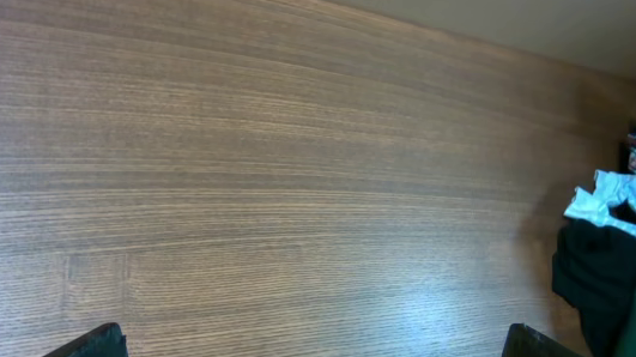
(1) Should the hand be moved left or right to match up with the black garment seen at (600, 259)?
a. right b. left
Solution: a
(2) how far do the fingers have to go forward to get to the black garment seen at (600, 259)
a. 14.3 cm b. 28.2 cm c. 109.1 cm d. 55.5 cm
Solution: b
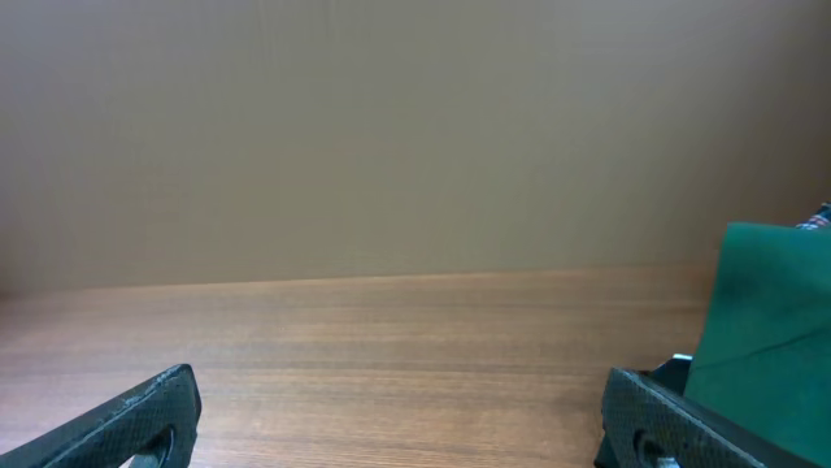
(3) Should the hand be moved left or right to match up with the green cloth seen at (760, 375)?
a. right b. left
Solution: a
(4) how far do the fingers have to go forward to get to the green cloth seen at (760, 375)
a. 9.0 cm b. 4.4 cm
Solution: a
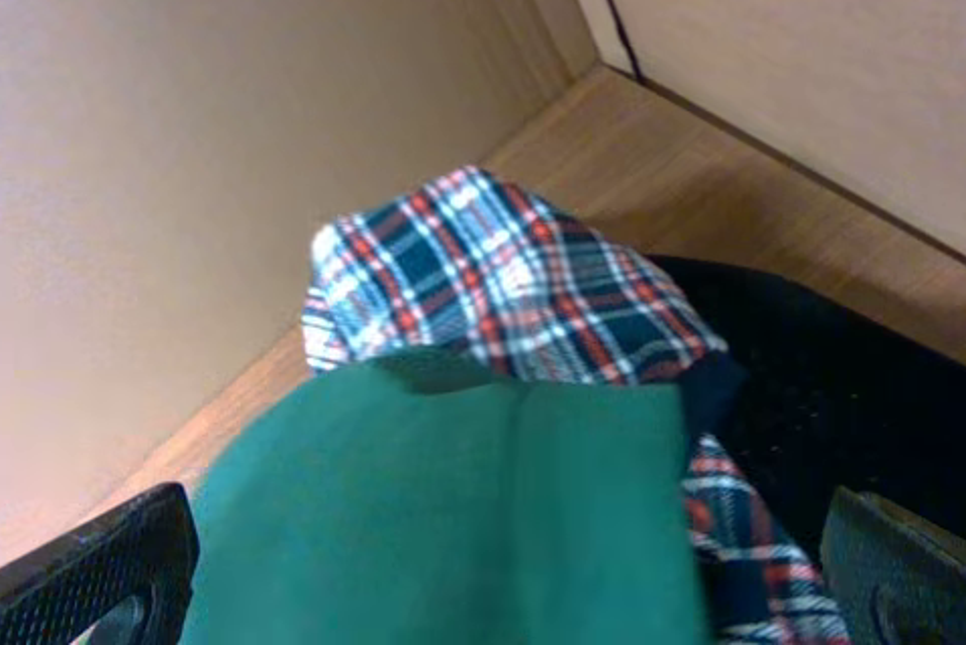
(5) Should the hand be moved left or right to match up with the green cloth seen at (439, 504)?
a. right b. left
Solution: b
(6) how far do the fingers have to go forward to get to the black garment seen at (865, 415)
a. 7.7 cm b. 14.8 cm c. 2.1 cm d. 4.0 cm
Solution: b
